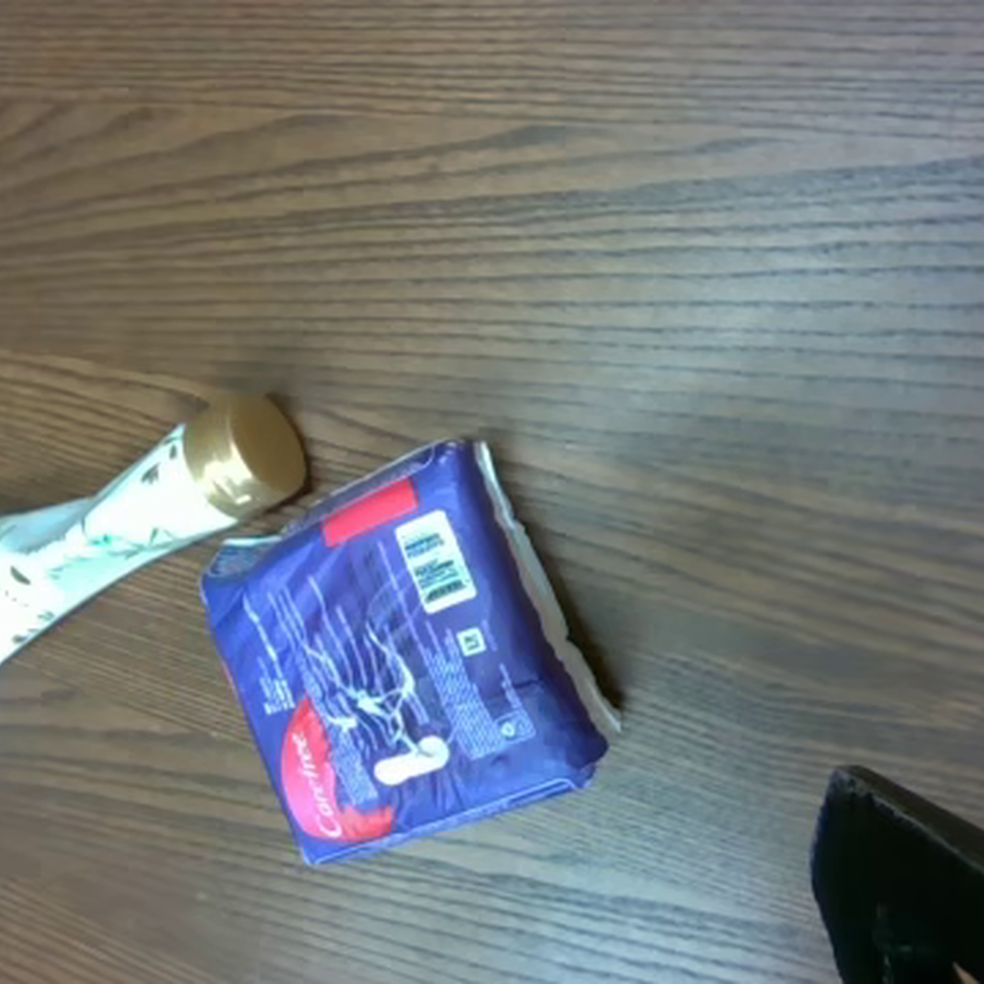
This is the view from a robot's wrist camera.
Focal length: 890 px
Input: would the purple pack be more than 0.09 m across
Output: Yes
